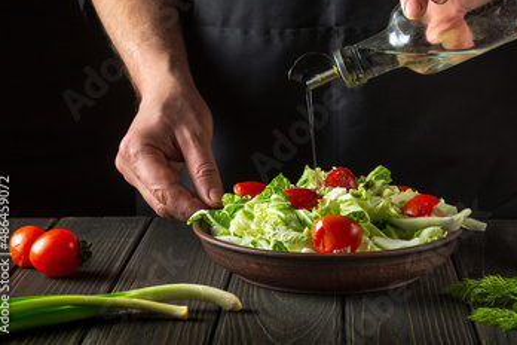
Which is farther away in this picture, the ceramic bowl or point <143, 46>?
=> point <143, 46>
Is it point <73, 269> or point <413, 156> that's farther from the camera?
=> point <413, 156>
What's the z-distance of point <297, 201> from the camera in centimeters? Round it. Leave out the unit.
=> 114
